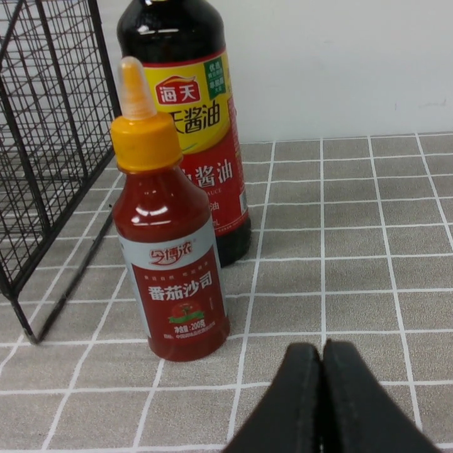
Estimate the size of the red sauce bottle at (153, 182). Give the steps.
True span: about 17.3 cm
Opposite edges: (122, 61), (199, 357)
Span in pixels = sqrt((199 - 122)^2 + (357 - 61)^2) = 306 px
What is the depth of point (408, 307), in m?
0.374
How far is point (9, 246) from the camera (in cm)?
46.1
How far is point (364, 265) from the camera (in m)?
0.415
